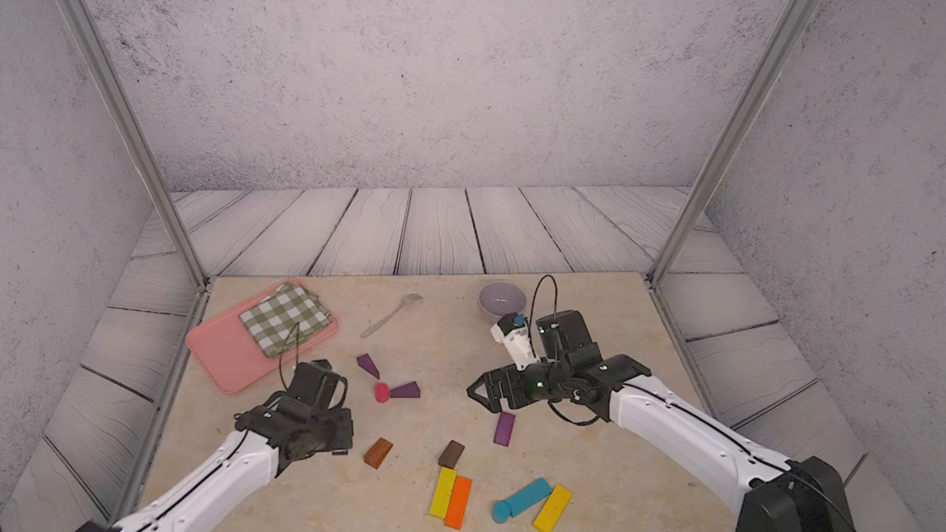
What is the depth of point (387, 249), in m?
1.213
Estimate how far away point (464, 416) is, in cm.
98.5
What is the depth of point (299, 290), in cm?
119.5
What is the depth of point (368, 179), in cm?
106.9
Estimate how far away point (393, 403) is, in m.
1.009
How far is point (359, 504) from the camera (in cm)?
86.9
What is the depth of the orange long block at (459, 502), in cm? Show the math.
Edge pixels: (452, 527), (466, 477)
Actual span ≈ 9.0 cm
Span in the image = sqrt((466 - 452)^2 + (527 - 477)^2) = 52 px
Focal length ≈ 480 px
Distance from the camera = focal length * actual span / span in the image = 480 * 9.0 / 52 = 83.1 cm
